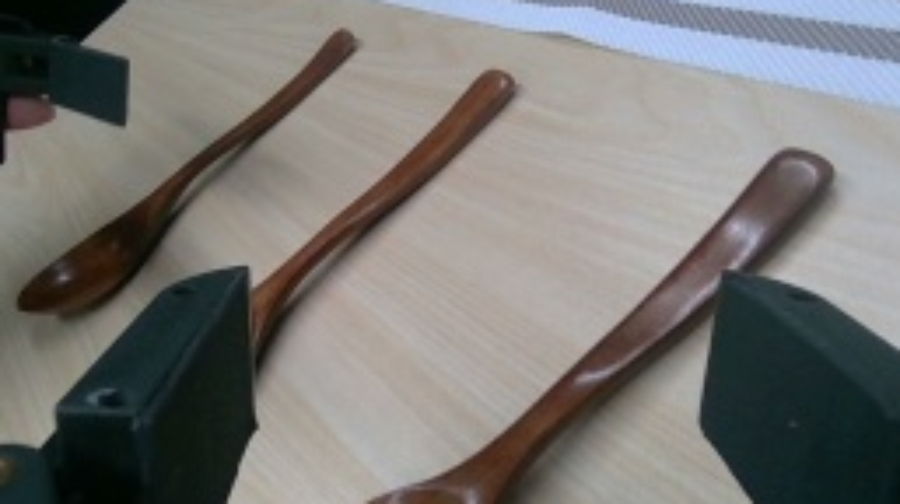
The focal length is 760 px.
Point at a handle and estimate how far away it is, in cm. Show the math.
Position in the image: (796, 176)
Edge pixels: (482, 487), (818, 159)
Size in pixels = sqrt((818 - 482)**2 + (487 - 159)**2) = 470 px
Real size ~ 10.9 cm
Depth = focal length * real size / size in pixels = 760 * 10.9 / 470 = 17.6 cm
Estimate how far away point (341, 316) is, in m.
0.24
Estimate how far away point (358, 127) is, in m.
0.30
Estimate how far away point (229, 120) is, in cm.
36.4
